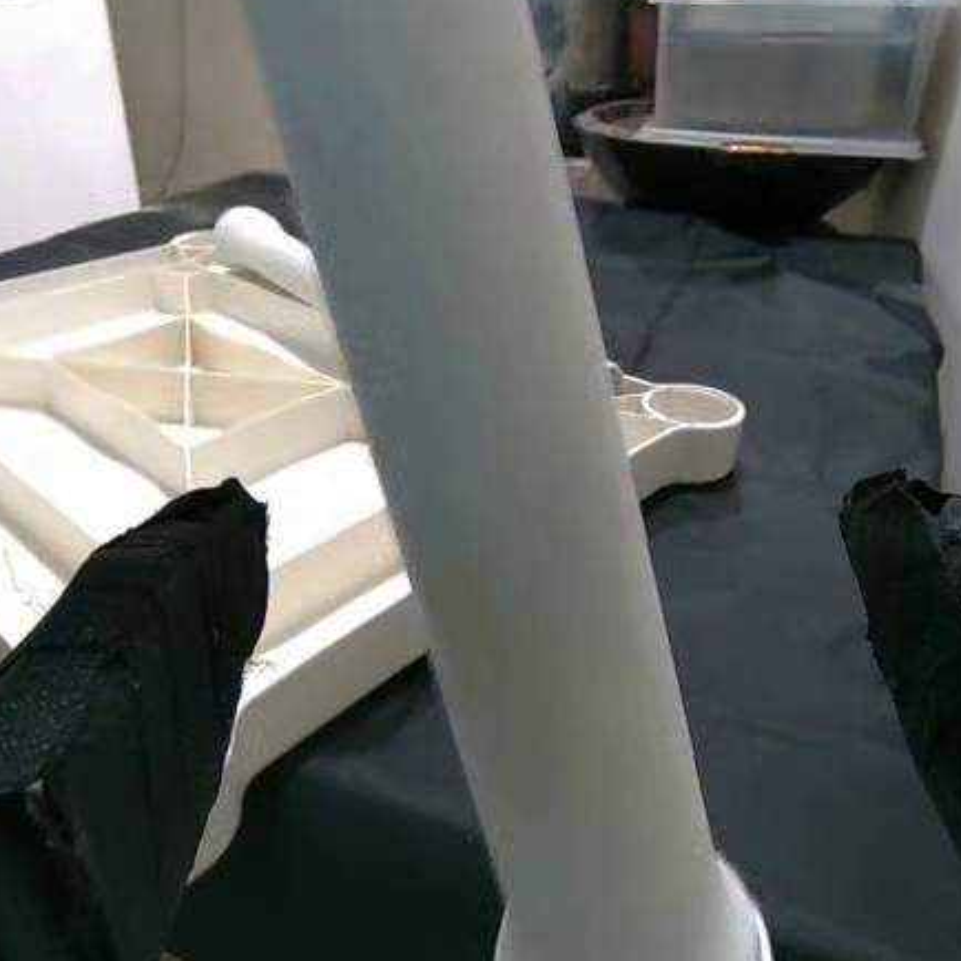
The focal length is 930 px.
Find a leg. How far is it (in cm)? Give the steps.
Pixel: (479, 459)
Opposite edges: (376, 467), (613, 402)
Span in pixels = √((613 − 376)² + (467 − 402)²) = 246 px
Physical span ≈ 3.1 cm
Distance = focal length × physical span / span in pixels = 930 × 3.1 / 246 = 11.7 cm
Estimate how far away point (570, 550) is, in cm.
11.4
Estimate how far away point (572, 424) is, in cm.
11.2
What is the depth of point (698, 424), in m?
0.477
